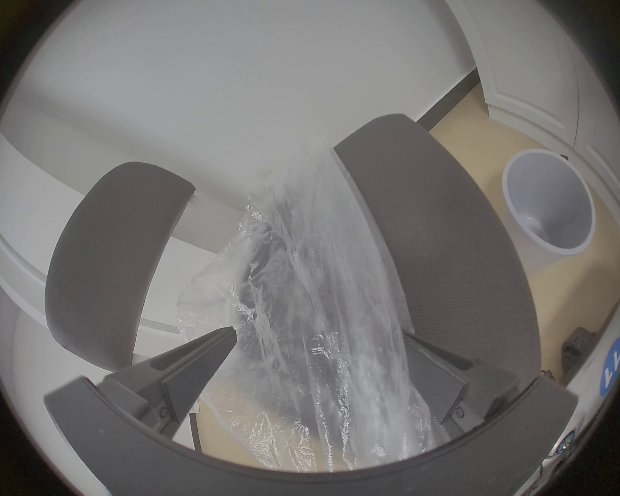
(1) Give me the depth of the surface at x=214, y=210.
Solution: That's 34.3 cm.
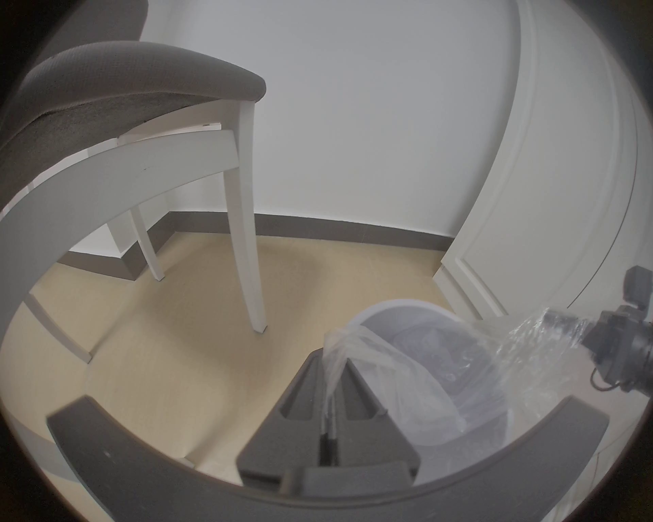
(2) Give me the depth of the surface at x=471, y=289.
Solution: That's 44.6 cm.
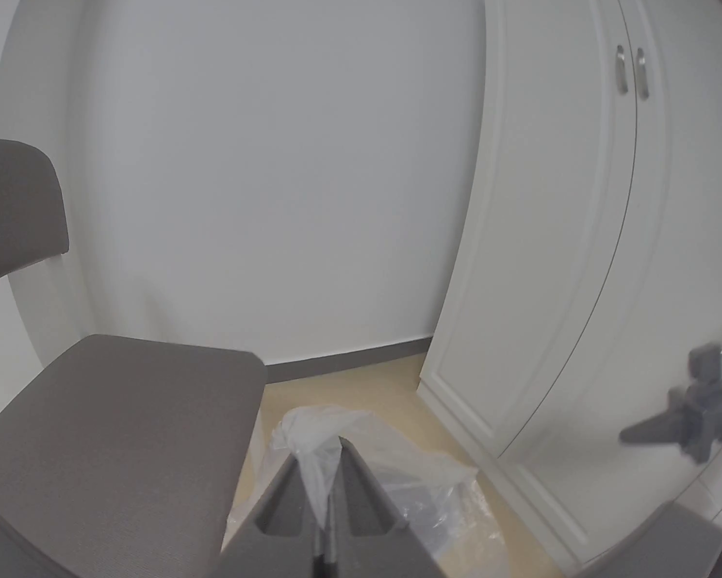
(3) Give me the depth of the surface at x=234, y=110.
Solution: That's 49.1 cm.
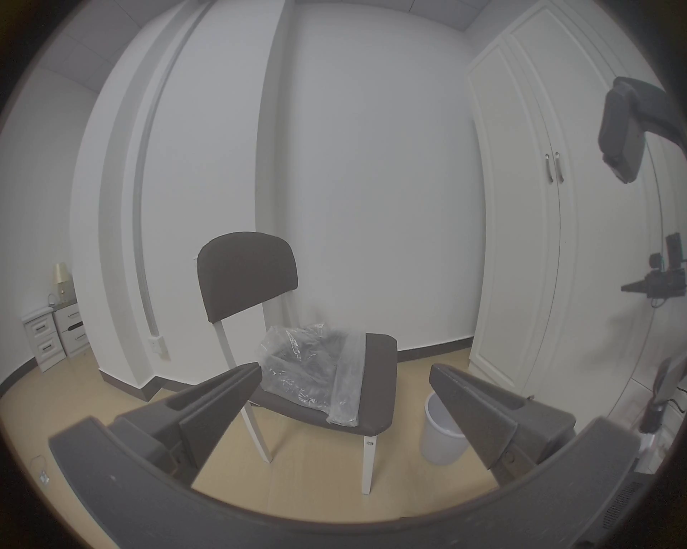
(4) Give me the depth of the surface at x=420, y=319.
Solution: That's 104.4 cm.
